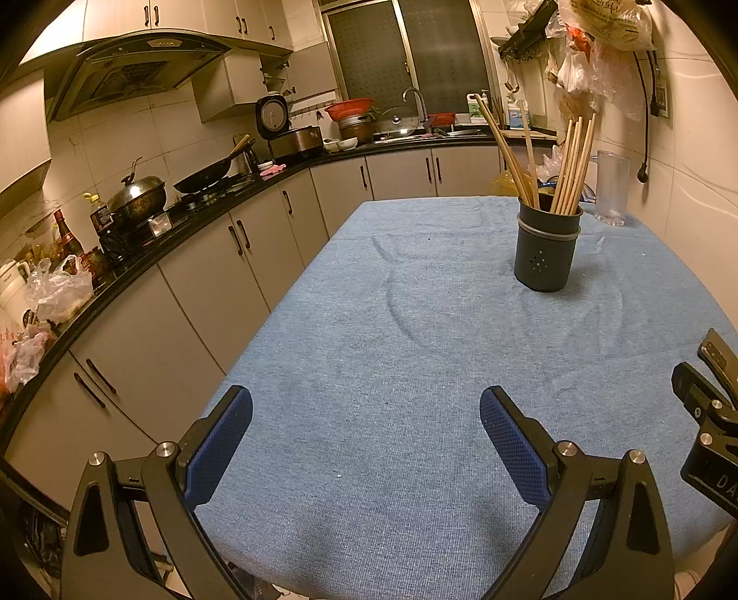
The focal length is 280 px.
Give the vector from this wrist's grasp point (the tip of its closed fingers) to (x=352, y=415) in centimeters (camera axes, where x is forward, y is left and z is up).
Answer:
(8.6, 1.1, -5.1)

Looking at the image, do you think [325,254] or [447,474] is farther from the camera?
[325,254]

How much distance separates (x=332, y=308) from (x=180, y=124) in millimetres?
1621

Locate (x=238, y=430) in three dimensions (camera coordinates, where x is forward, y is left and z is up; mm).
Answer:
(92, 49, -46)

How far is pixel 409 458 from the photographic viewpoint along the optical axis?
17.8 cm

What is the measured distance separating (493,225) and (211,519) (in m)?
0.561

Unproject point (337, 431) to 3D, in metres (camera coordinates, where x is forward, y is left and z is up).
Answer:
(0.206, 0.023, -0.096)

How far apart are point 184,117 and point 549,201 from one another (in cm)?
178.8

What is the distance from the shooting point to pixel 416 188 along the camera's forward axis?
146.0 cm

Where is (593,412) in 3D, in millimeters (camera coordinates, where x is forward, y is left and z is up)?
(162, -182, -84)

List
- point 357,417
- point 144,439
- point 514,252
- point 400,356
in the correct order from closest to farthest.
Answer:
point 357,417, point 400,356, point 514,252, point 144,439

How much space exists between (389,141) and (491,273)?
1506mm

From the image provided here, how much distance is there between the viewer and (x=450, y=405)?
208 millimetres

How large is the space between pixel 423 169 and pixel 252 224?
3.032 feet

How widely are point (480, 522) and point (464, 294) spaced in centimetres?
24.5

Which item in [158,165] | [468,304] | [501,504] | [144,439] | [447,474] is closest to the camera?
[501,504]

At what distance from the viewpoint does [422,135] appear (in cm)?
147.4

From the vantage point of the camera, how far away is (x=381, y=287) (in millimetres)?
360

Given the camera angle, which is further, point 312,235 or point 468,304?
point 312,235

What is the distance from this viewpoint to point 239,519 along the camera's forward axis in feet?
0.487

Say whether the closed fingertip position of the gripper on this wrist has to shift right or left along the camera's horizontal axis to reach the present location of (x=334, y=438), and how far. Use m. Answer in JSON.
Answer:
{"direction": "left", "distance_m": 0.025}

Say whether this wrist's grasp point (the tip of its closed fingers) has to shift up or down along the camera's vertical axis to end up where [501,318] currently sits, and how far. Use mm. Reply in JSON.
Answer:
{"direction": "up", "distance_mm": 23}

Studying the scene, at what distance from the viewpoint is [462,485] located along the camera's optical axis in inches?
6.00

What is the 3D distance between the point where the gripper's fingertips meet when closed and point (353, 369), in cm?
13.0

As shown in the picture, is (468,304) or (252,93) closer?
(468,304)

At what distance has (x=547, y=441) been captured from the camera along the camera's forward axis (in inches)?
2.61

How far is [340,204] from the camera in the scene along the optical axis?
5.375 ft
